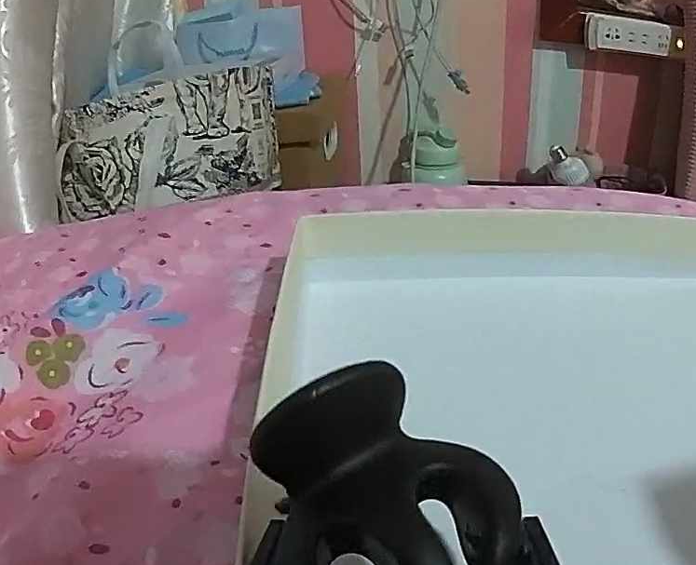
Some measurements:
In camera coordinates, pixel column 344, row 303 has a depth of 241 millimetres.
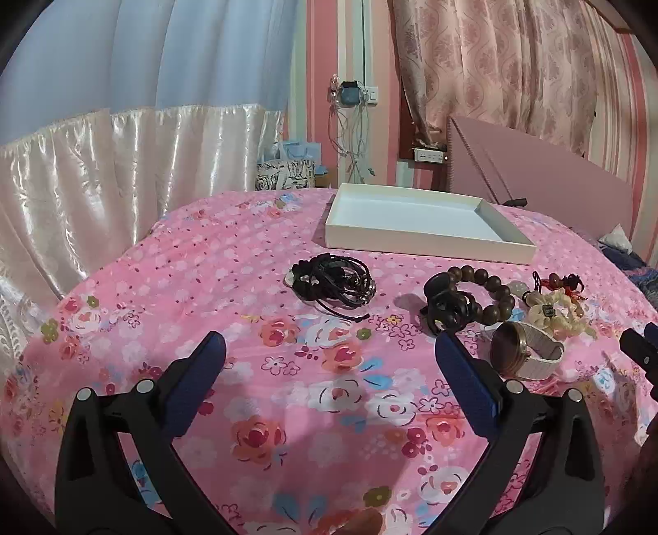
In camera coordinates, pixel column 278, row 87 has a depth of 975 millimetres.
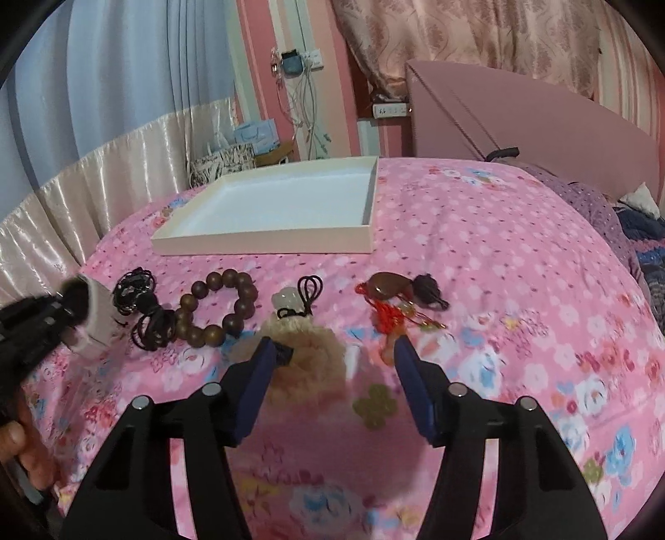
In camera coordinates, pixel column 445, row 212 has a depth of 295 millimetres.
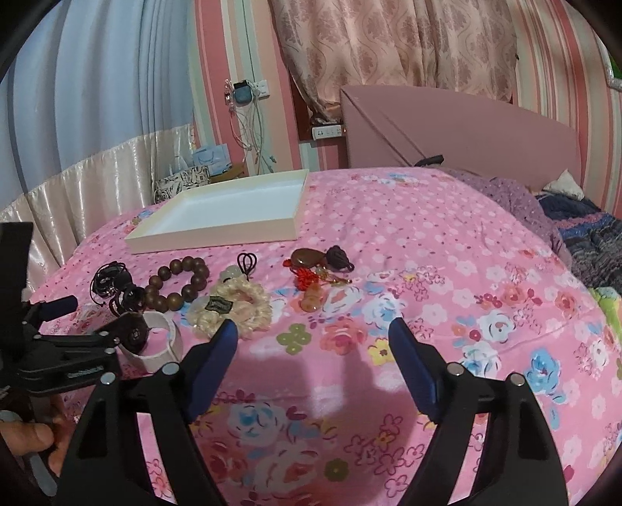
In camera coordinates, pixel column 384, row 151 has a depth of 1004 millimetres.
